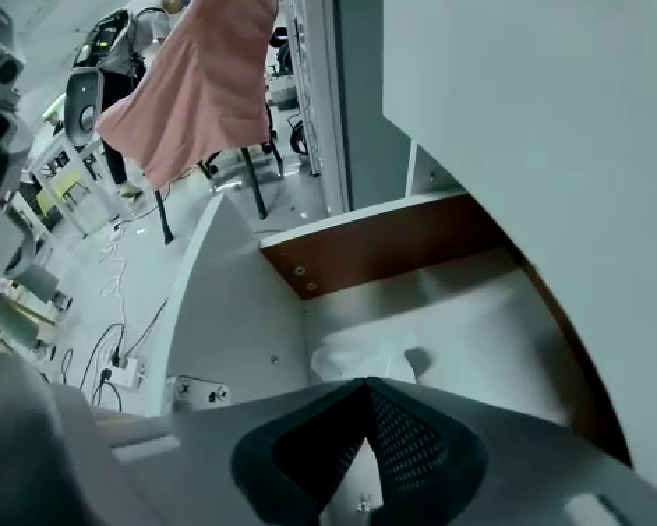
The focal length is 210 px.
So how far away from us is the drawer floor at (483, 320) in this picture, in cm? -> roughly 16.6 cm
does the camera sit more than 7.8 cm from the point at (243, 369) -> yes
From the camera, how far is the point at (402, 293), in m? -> roughly 0.215 m
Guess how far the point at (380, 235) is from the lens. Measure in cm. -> roughly 18.9 cm
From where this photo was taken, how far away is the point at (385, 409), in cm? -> roughly 8.3 cm
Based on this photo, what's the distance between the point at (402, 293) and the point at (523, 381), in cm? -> roughly 15.0 cm
